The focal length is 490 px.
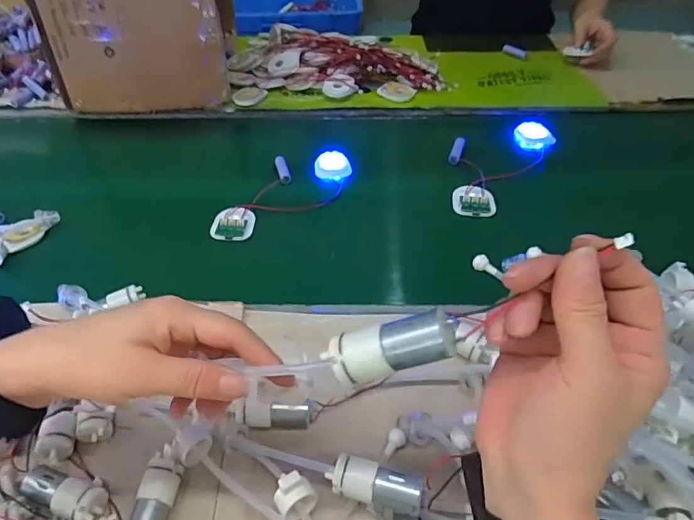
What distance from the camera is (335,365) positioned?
0.797 ft

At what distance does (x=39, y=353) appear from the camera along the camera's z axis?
0.789ft

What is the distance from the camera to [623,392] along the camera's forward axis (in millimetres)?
213

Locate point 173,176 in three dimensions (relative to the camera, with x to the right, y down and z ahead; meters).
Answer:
(-0.326, -0.156, 0.897)

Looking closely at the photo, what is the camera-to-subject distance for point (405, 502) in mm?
319

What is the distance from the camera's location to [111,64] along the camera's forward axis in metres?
0.726

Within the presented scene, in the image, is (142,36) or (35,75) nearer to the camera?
(142,36)

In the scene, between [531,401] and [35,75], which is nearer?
[531,401]

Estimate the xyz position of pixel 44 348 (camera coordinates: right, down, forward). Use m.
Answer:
(-0.156, 0.046, 0.242)

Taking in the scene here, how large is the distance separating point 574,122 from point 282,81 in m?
0.472

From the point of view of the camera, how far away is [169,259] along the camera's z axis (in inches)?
38.25

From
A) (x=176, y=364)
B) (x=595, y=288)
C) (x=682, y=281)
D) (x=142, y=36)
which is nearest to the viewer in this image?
(x=595, y=288)

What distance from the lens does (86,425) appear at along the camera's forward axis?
1.205 ft

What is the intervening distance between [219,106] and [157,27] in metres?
0.147

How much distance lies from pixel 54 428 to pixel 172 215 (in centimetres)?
62.2

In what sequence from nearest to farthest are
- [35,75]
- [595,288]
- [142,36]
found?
1. [595,288]
2. [142,36]
3. [35,75]

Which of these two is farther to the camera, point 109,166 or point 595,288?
point 109,166

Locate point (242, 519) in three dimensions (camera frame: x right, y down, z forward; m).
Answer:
(-0.076, 0.186, 0.349)

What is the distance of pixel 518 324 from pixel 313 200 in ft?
1.443

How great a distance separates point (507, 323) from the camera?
234 millimetres

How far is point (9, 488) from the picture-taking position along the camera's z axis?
1.098 feet

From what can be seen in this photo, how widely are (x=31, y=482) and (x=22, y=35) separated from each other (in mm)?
828

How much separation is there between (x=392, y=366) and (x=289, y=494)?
153mm
